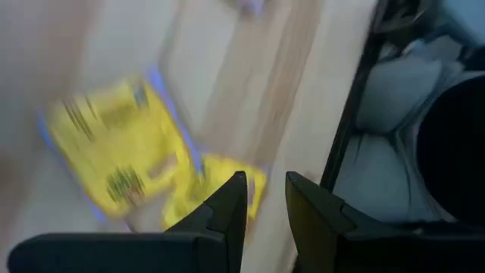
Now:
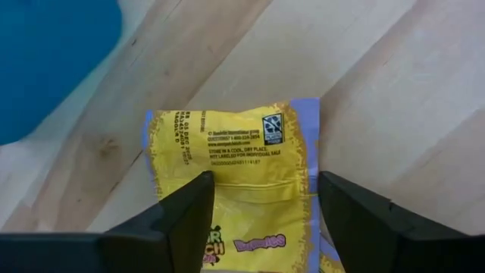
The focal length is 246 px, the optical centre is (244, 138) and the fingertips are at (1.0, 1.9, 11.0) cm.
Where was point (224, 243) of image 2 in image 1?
[140, 176]
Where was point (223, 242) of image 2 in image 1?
[139, 176]
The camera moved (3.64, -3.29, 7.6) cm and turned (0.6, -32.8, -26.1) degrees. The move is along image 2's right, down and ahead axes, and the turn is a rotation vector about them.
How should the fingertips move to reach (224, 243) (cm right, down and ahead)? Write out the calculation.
Same point in image 1: (140, 176)
Lens distortion: small
Corrected for the turn = (140, 176) rotated by (-0.6, 32.8, 26.1) degrees = (276, 160)
Disparity in y = 160 − 243 = -83 px
Pixels from centre = 160 − 138 = 22 px
Depth = (focal length × move down − pixels from centre × move ahead) ÷ disparity = (246 × (-3.29) − 22 × 7.6) ÷ (-83) = (-809.34 − 167.2) ÷ (-83) = -976.54 ÷ (-83) = 11.8 cm
Right of the camera = (x − centre x) × depth ÷ focal length = (224 − 244) × 11.8 ÷ 246 = -1.0 cm
Down from the camera = (y − centre y) × depth ÷ focal length = (243 − 138) × 11.8 ÷ 246 = 5.0 cm
From the fingertips = (right, down, depth) − fingertips = (-1.0, 5.0, 11.8) − (1.0, 1.9, 11.0) = (-2.0, 3.1, 0.8) cm
Would the fingertips close on that exact spot? no
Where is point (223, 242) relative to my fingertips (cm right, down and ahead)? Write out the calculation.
Same point in image 1: (139, 176)
Lens distortion: small
Corrected for the turn = (139, 176) rotated by (-0.6, 32.8, 26.1) degrees = (275, 160)
Disparity in y = 160 − 242 = -82 px
Pixels from centre = 160 − 138 = 22 px
Depth = (focal length × move down − pixels from centre × move ahead) ÷ disparity = (246 × (-3.29) − 22 × 7.6) ÷ (-82) = (-809.34 − 167.2) ÷ (-82) = -976.54 ÷ (-82) = 11.9 cm
Right of the camera = (x − centre x) × depth ÷ focal length = (223 − 244) × 11.9 ÷ 246 = -1.0 cm
Down from the camera = (y − centre y) × depth ÷ focal length = (242 − 138) × 11.9 ÷ 246 = 5.0 cm
From the fingertips = (right, down, depth) − fingertips = (-1.0, 5.0, 11.9) − (1.0, 1.9, 11.0) = (-2.0, 3.1, 0.9) cm
Would the fingertips close on that exact spot? no
